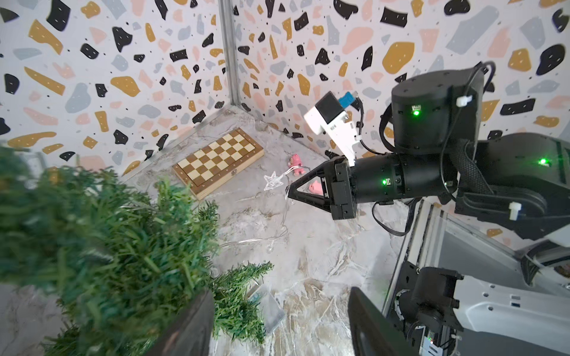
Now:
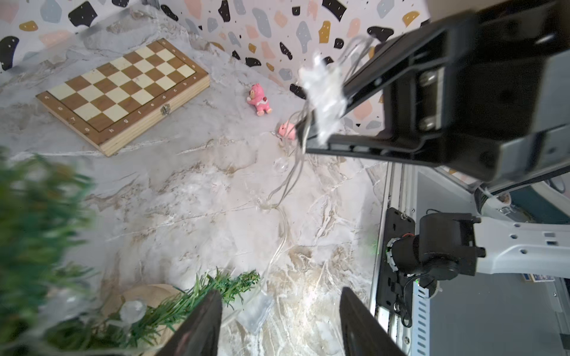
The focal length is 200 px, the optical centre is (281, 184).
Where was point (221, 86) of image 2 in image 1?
[271, 155]
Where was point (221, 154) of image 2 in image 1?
[265, 202]
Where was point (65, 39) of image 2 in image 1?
[187, 131]
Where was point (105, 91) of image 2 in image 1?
[203, 162]
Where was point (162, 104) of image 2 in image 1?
[232, 169]
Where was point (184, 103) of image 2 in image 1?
[246, 168]
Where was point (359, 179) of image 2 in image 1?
[377, 231]
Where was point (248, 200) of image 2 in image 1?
[278, 237]
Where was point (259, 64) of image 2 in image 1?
[302, 136]
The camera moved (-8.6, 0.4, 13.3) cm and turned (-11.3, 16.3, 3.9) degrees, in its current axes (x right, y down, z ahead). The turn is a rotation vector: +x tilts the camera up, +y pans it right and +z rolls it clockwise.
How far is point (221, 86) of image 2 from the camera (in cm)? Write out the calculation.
Same point in image 1: (271, 155)
Lens distortion: small, but non-square pixels can throw off triangulation
Depth by eye ≈ 45.3 cm
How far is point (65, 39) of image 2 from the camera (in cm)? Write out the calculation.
Same point in image 1: (187, 131)
Lens distortion: small, but non-square pixels can throw off triangulation
Depth by eye ≈ 38.9 cm
